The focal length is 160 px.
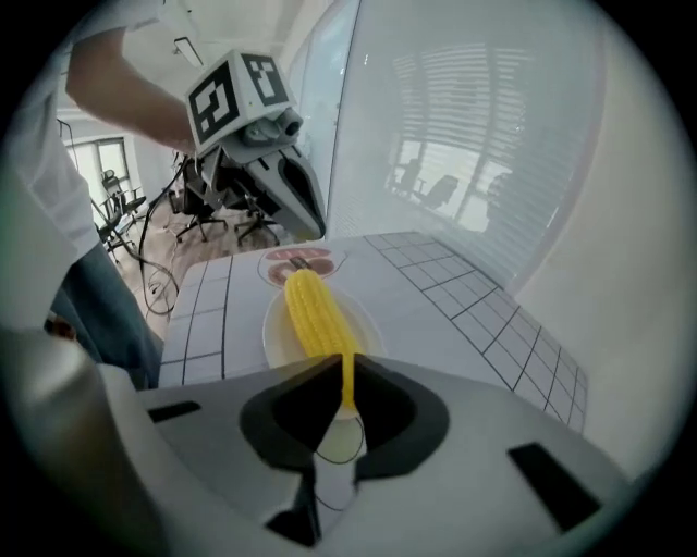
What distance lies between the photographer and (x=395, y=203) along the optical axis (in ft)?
1.895

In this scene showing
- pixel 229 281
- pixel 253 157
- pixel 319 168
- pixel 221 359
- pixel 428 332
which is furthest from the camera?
pixel 319 168

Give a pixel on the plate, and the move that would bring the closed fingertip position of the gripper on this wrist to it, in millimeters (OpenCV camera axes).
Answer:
(277, 338), offset (-68, 15, 54)

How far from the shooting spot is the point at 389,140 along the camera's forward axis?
505 mm

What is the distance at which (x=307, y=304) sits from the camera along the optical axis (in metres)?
0.153

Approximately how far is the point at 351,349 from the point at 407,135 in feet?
2.103

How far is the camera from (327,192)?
1.056 meters

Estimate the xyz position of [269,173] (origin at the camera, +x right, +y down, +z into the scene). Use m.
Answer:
(-0.064, -0.085, 0.116)

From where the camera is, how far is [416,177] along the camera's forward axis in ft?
1.526

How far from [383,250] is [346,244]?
0.272ft

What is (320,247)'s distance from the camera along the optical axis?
0.335 meters

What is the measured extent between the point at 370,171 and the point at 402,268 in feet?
1.818

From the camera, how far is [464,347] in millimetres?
182

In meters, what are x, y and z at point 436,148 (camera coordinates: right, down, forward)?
(0.257, -0.368, 0.371)

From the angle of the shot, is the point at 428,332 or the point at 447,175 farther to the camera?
the point at 447,175

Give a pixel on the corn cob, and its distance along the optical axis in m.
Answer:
(314,309), 0.150 m

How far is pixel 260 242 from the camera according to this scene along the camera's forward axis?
1.526m

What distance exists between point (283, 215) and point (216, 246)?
5.825 feet
